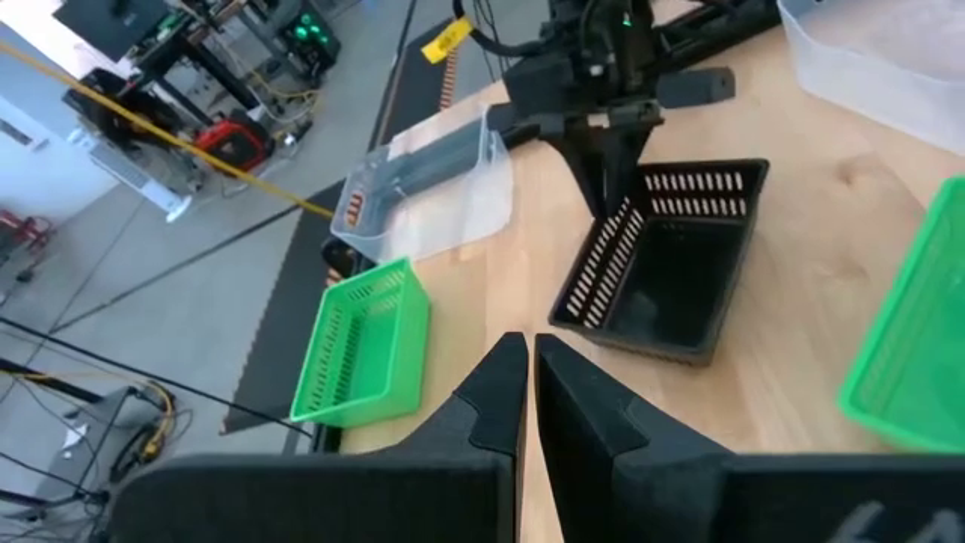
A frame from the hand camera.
To bring the jaws onto the green basket at (359, 383) vertically in the wrist view, the gripper should travel 8.2 inches down.
The Euclidean distance from the gripper fingertips to the black basket at (649, 288) is 11.8 inches.
Laterally, the green basket at (359, 383) lies away from the gripper tips by 5.4 inches left.
